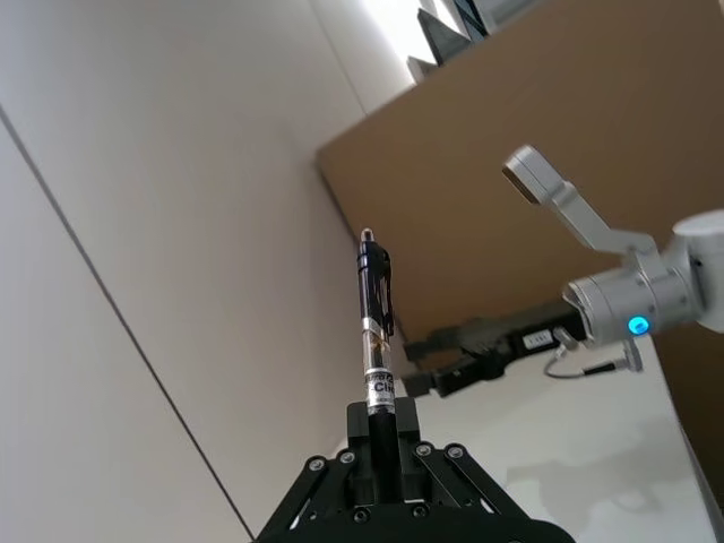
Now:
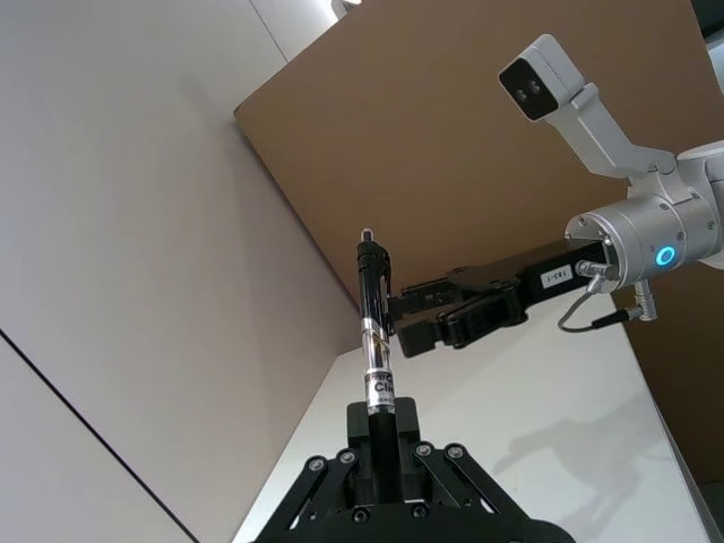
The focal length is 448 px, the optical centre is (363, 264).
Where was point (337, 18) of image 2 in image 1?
[413, 79]
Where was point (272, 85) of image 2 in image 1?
[352, 132]
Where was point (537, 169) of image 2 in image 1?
hidden
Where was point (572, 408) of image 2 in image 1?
[606, 446]
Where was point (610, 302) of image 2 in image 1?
[652, 356]
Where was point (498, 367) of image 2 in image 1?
[538, 404]
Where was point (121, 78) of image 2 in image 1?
[230, 119]
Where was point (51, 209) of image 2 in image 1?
[166, 221]
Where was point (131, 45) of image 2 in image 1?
[241, 92]
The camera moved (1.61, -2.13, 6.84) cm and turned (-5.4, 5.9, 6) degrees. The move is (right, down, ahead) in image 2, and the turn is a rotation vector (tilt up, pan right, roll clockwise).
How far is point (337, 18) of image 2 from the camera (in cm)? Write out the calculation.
Same point in image 1: (413, 79)
Lens distortion: small
With the camera's turn undone = (413, 79) rotated by (5.4, -5.9, -6) degrees = (345, 26)
Disparity in x = 345 - 337 = 8 px, too small to triangulate
Estimated depth ≈ 126.7 cm
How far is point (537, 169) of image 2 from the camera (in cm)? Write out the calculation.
Same point in image 1: hidden, so can't triangulate
Estimated depth ≈ 67.4 cm
